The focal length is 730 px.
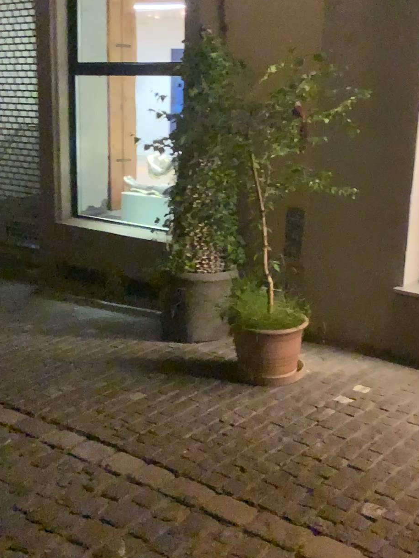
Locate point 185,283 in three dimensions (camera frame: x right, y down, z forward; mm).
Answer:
(-159, 30, 4791)

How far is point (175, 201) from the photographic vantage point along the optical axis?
4.51 m

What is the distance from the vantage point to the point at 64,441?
371 cm

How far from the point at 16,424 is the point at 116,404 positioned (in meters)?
0.56

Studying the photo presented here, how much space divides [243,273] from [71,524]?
7.06 feet

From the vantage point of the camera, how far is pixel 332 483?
3256 millimetres

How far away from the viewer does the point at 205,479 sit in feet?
10.9

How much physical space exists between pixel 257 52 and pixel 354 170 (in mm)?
1017

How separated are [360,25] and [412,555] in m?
3.27

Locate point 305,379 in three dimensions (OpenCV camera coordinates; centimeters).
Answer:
(58, 61, 444)

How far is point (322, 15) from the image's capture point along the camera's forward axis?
4.77m

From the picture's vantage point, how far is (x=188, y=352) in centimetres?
482

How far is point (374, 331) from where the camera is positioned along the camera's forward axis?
4859 millimetres

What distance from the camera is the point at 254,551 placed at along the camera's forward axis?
2805 millimetres

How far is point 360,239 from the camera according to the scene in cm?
486

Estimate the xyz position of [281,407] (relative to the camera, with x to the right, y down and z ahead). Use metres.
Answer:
(0.40, 0.71, 4.06)
